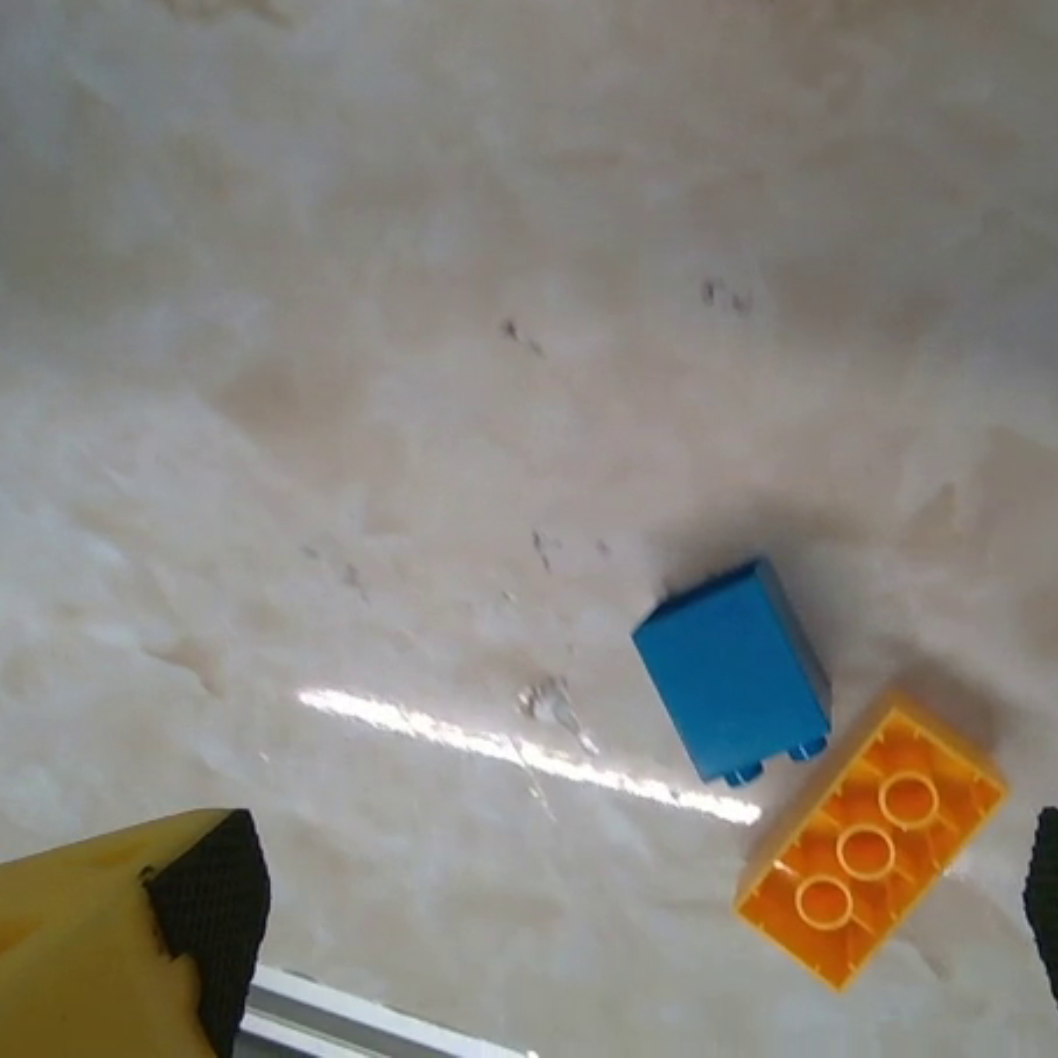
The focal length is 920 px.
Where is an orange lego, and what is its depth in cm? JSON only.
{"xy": [889, 812], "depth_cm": 20.6}
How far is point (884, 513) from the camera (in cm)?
22.3
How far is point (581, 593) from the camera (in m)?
0.24
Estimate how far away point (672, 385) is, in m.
0.23
